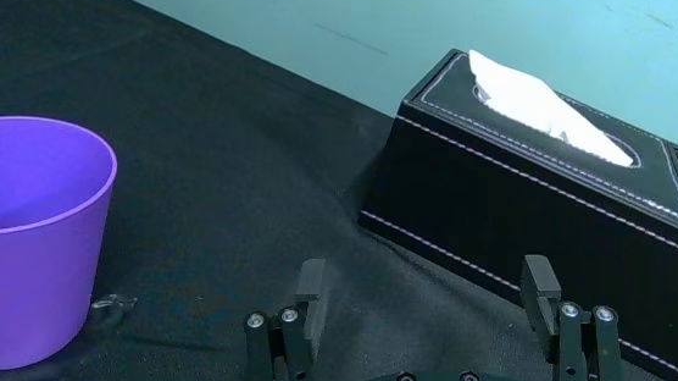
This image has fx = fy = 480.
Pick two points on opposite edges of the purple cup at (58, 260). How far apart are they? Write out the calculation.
True size ~ 9.3 cm
Opposite edges: (58, 120), (58, 351)
Size in pixels = 351 - 120 = 231 px
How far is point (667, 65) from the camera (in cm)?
59.0
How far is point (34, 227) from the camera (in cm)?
14.5
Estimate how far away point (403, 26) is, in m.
0.691
